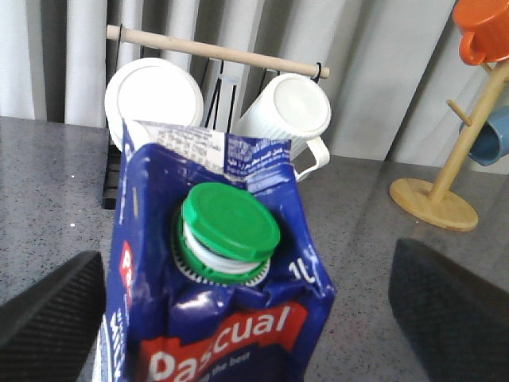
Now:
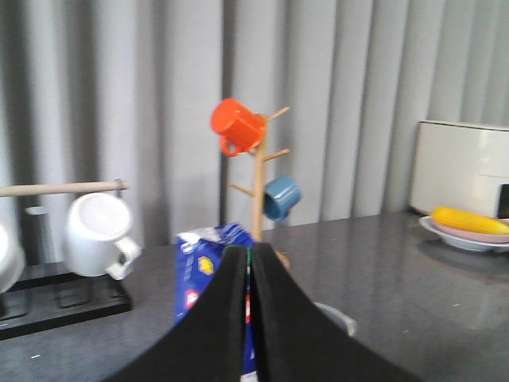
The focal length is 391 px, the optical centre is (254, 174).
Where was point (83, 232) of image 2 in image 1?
[275, 119]
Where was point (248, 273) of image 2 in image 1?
on the gripper
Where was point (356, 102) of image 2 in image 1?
out of view
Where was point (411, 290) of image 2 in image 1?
out of view
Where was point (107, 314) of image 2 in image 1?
hidden
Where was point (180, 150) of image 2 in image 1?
[381, 43]
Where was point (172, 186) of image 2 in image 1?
[354, 87]
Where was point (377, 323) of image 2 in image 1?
out of view
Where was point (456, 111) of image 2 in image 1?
out of view
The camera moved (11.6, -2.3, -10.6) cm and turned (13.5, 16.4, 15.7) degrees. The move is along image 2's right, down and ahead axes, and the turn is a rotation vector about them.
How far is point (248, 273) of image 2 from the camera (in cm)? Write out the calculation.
Same point in image 1: it moves with the camera, so can't triangulate
Estimated depth ≈ 9.9 cm
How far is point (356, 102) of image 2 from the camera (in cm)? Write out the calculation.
Same point in image 1: out of view, so can't triangulate
Estimated depth ≈ 98.4 cm
